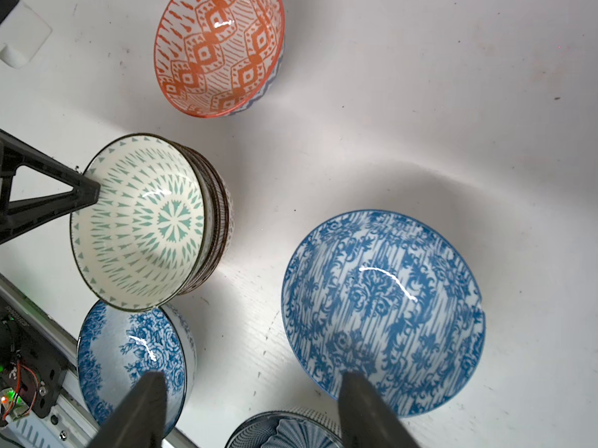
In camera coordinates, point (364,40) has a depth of 11.0 inches.
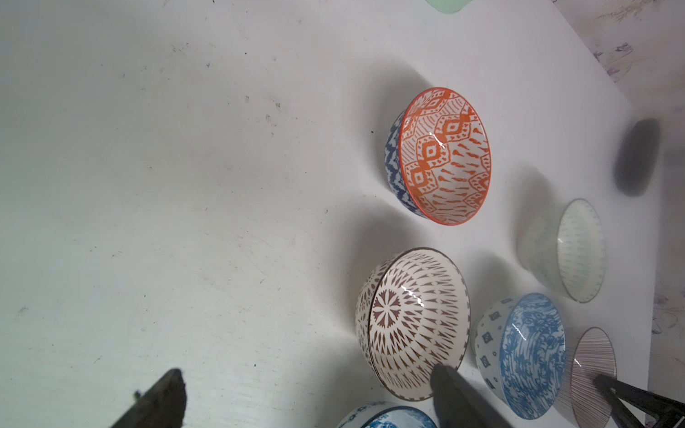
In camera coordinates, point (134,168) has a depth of 7.9 inches.
